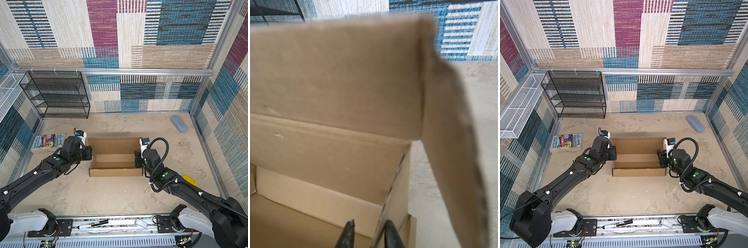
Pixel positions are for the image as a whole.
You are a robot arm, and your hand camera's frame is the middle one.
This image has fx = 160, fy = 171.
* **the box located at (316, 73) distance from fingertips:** 8.3 centimetres
